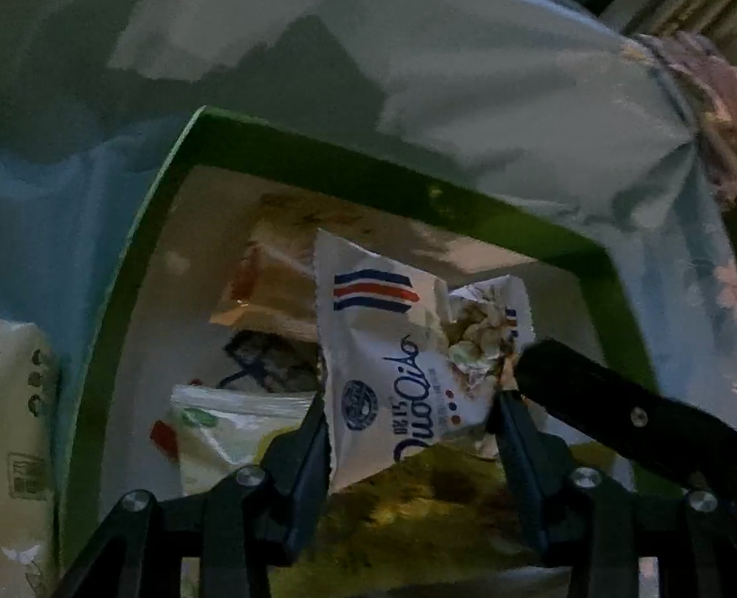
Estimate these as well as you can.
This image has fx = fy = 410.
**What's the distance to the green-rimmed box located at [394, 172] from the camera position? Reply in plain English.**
Approximately 197 millimeters.

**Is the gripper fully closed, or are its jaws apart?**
Jaws apart, around a packet

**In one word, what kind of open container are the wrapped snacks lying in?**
Box

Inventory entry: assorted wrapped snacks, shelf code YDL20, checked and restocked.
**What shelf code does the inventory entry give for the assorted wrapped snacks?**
YDL20

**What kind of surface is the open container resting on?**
Pale blue cloth or sheet

